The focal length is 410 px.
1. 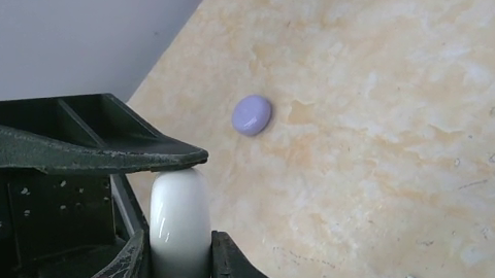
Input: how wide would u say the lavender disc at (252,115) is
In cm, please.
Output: 4.8
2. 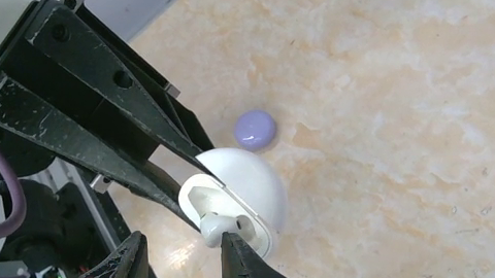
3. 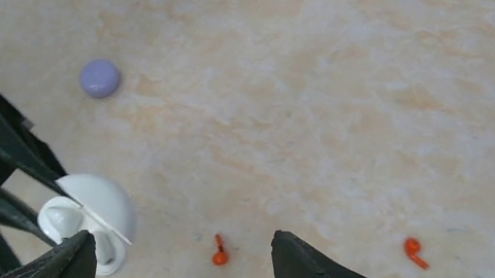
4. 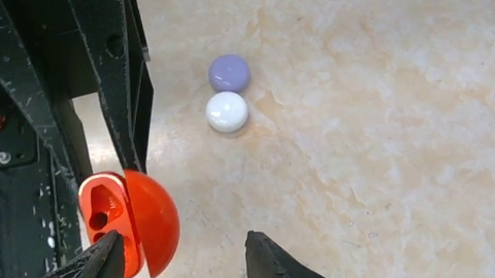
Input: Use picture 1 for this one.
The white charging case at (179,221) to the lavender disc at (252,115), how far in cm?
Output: 35.5
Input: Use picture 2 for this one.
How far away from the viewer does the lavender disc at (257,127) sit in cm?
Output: 47.3
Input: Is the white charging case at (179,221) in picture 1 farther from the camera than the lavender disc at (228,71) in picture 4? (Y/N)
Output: N.
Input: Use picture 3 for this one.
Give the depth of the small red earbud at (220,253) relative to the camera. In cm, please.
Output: 41.0
